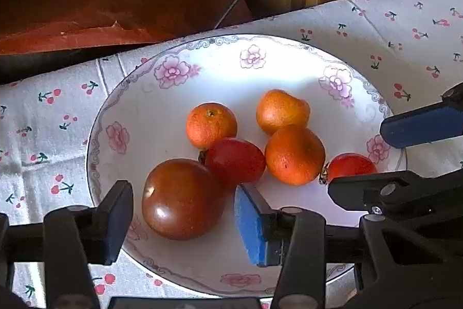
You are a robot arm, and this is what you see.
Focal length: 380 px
Prompt: I'd like to know the width of the brownish-red tomato at [183, 198]. Measure in metres. A rough figure will do.
Response: 0.04

Prompt: What's the depth of the red tomato at [346, 163] in this frame? Measure in metres. A rough figure will do.
Response: 0.19

Prompt: For the brownish-red tomato at [183, 198] and the white floral-rimmed plate, whose distance to the camera is larger?
Response: white floral-rimmed plate

